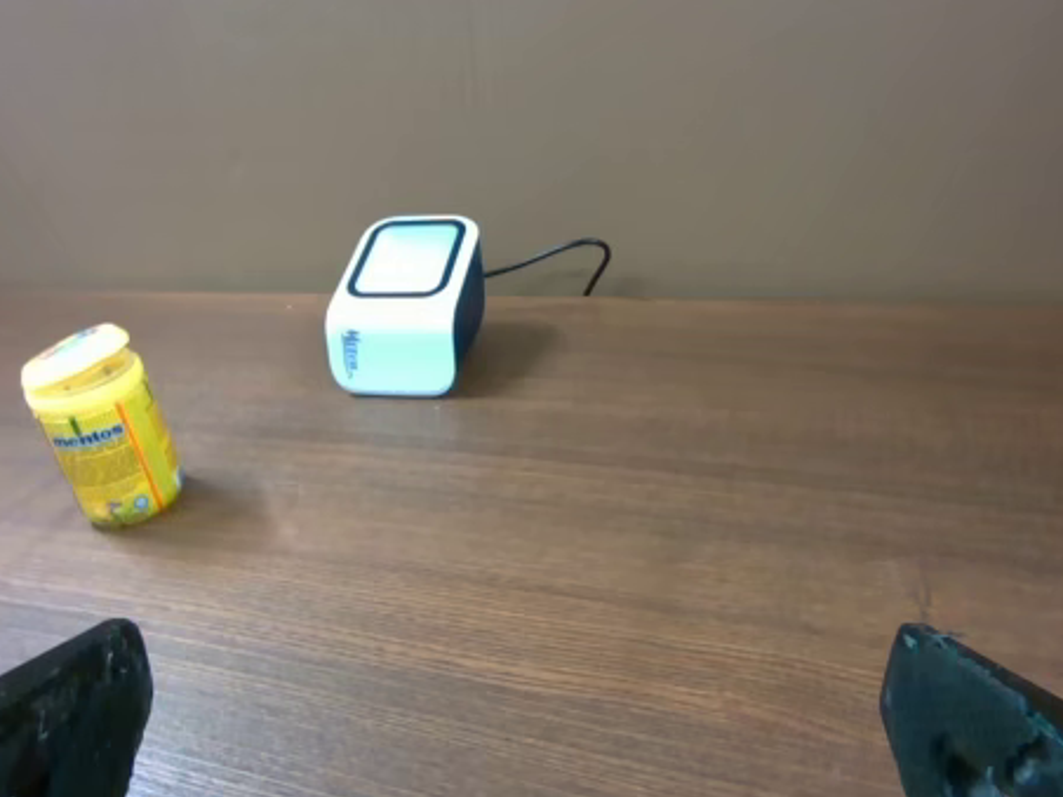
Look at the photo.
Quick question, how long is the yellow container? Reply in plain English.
From one end to the other, the yellow container is roughly 10.2 centimetres.

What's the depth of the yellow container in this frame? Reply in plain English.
The yellow container is at a depth of 38.1 centimetres.

